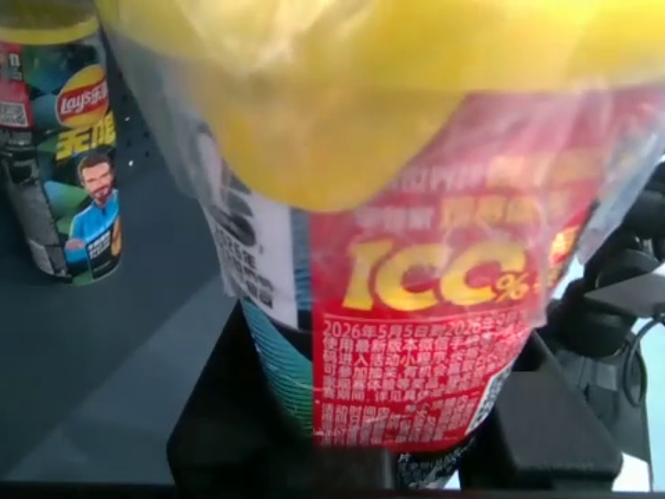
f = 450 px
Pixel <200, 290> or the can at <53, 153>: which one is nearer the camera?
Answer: The can at <53, 153>.
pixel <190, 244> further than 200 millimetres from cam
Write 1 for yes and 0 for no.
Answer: 1
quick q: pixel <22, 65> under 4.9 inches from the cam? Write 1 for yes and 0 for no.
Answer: 0
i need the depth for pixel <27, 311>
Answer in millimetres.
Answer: 335 millimetres.
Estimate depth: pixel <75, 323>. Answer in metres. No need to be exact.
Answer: 0.34 metres.
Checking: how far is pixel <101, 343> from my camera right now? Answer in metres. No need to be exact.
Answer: 0.33 metres.
